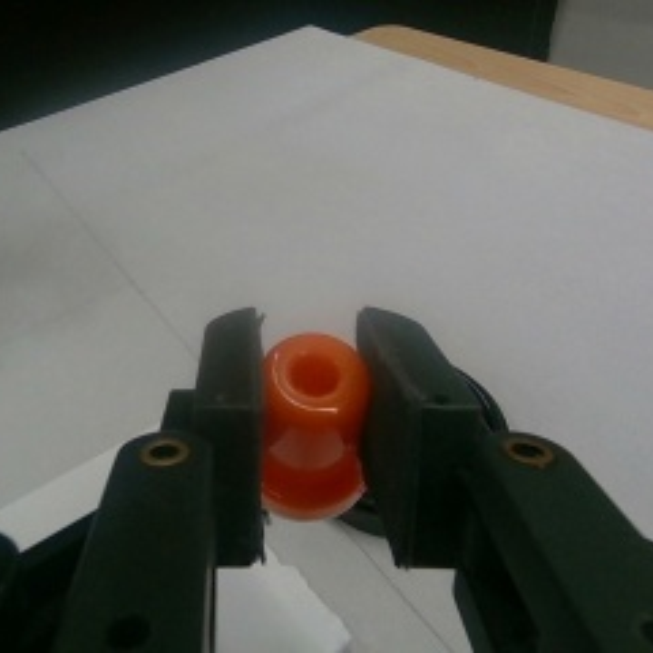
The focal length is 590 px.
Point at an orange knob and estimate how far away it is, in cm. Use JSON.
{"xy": [316, 374], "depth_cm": 9.6}
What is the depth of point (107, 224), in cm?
33.6
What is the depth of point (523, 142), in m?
0.348
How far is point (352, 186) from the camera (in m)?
0.336
